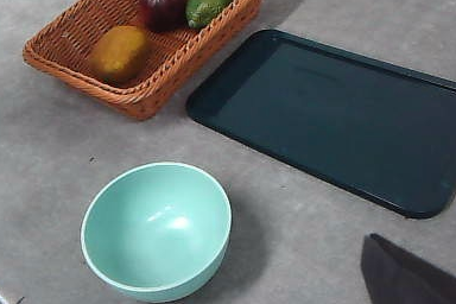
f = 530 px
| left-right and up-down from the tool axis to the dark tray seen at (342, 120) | 17.2 centimetres to the right, 11.3 centimetres down |
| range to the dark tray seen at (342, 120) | 52.0 centimetres |
